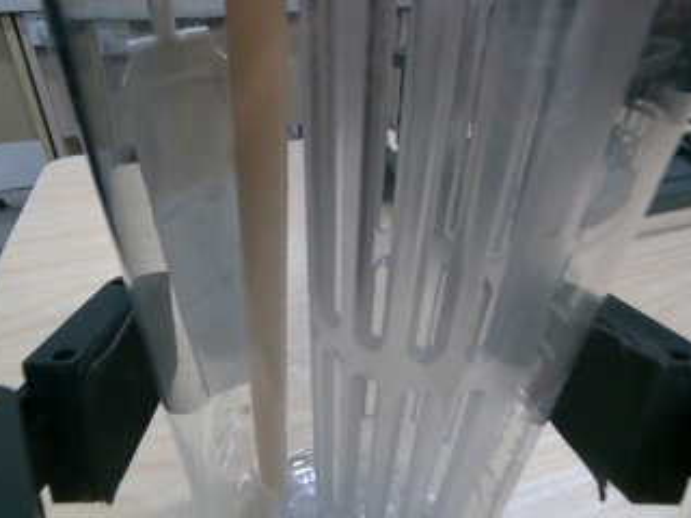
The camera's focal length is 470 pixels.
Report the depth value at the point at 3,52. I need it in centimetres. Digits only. 121.2
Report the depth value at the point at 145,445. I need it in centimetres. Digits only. 16.7
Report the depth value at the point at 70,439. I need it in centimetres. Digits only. 6.4
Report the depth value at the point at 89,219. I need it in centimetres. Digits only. 30.8
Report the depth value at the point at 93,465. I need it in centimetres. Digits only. 6.6
